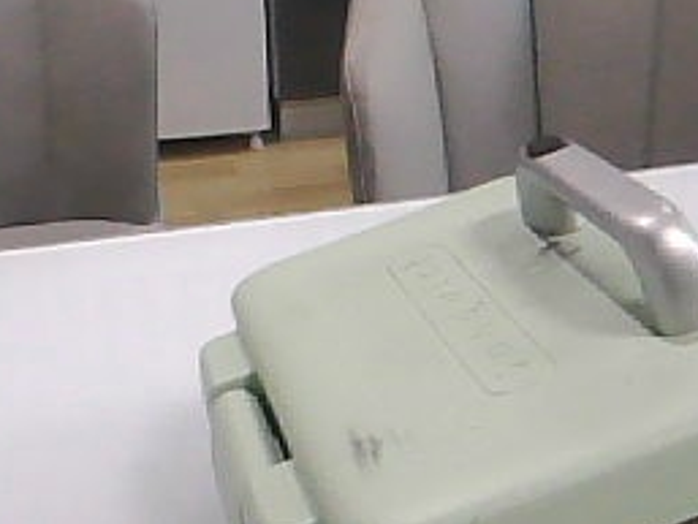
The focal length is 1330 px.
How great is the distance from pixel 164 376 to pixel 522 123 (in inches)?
32.75

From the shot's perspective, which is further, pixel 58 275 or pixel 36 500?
pixel 58 275

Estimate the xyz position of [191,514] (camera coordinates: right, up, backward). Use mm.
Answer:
(-72, -115, -601)

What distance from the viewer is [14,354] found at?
2.479 feet

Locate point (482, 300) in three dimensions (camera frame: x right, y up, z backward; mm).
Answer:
(52, -15, -520)

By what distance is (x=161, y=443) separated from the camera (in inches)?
25.98

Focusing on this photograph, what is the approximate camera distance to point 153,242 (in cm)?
90.5

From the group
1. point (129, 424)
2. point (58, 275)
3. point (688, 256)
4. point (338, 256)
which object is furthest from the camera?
point (58, 275)

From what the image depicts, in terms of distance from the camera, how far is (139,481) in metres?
0.629

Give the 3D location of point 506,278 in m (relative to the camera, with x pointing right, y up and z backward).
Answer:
(0.063, -0.007, -0.531)

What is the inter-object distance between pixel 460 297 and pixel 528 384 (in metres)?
0.083

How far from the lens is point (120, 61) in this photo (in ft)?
5.499

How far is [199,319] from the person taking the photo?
2.595ft

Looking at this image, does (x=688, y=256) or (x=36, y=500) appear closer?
(x=688, y=256)

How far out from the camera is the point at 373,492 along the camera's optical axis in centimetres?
42.2

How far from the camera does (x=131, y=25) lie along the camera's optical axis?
5.442ft

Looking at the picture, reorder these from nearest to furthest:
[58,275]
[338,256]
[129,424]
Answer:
[338,256], [129,424], [58,275]

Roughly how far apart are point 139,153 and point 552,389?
1.326m

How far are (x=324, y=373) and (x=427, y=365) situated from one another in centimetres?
4.4

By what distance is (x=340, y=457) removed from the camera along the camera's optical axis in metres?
0.447

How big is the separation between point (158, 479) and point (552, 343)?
9.33 inches

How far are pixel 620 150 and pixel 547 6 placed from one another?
17.4cm
